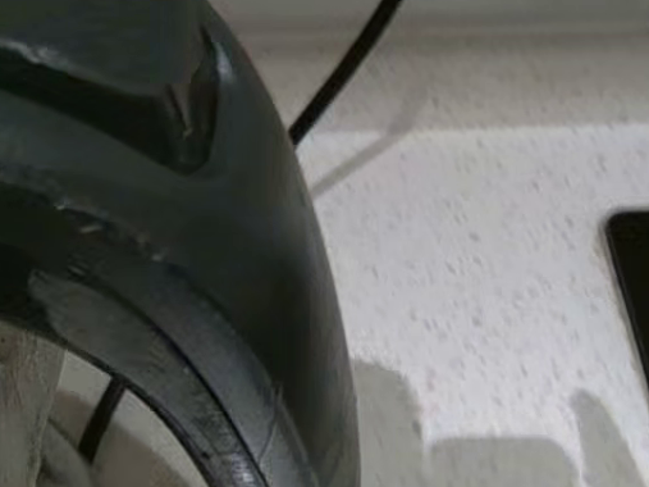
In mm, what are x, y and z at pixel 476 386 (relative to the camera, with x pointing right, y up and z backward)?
(56, -53, -305)

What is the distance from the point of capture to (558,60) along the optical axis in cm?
37.4

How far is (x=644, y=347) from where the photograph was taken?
1.022ft

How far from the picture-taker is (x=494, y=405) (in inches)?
11.84

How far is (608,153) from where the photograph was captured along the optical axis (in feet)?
1.23

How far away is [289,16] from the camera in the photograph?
35.6cm

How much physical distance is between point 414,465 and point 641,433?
8.4cm

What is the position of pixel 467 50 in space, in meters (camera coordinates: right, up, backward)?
(0.062, 0.083, -0.371)

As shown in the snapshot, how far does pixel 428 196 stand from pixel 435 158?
2.2 cm

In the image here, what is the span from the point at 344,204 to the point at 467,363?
9.0cm

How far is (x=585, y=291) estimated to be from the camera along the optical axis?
330mm

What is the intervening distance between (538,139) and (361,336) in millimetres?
131

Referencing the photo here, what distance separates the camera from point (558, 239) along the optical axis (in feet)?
1.14

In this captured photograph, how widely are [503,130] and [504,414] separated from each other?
0.466 feet

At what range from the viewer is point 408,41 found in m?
0.37

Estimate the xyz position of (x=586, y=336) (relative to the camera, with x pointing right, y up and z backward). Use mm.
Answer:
(100, -36, -318)

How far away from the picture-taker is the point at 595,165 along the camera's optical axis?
37.0 centimetres
